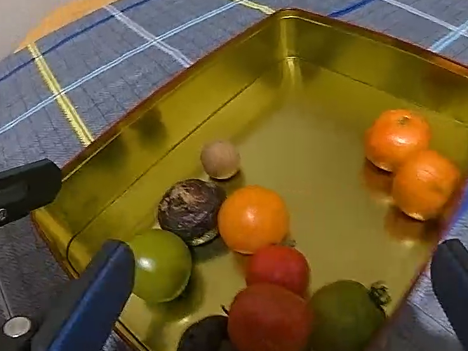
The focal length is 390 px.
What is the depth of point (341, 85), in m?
0.295
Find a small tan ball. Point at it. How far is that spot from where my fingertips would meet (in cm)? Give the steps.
Where the fingertips would meet: at (285, 241), depth ~ 12.9 cm
Small tan ball: at (220, 157), depth ~ 22.7 cm
Ahead = object depth - fingertip depth = 22.7 - 12.9 = 9.8 cm
Right of the fingertips ~ -3.8 cm
Down from the fingertips ~ -2.3 cm
Straight-line distance = sqrt(ahead**2 + right**2 + down**2) = sqrt(9.8**2 + (-3.8)**2 + (-2.3)**2) = 10.8 cm
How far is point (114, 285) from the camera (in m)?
0.087
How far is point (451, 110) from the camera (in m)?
0.254
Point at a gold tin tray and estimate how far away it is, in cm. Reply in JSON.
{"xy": [183, 97], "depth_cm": 24.9}
